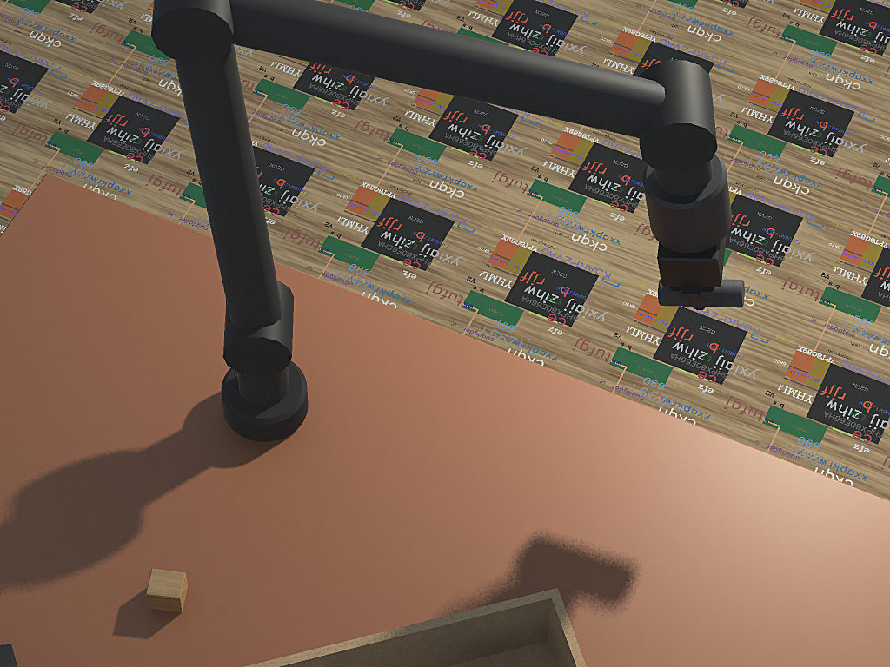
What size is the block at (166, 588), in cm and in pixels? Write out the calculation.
Actual size ≈ 3.2 cm
Edges: (164, 610), (169, 571)
Size in pixels = √((169 − 164)² + (610 − 571)²) = 39 px
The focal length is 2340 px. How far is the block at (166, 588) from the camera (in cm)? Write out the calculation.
Depth = focal length × actual size / size in pixels = 2340 × 3.2 / 39 = 192.0 cm
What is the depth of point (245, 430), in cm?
202.7
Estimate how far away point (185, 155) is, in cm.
317.6
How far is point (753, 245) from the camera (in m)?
3.100
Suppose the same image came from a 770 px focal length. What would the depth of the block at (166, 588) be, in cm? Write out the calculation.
Depth = focal length × actual size / size in pixels = 770 × 3.2 / 39 = 63.2 cm
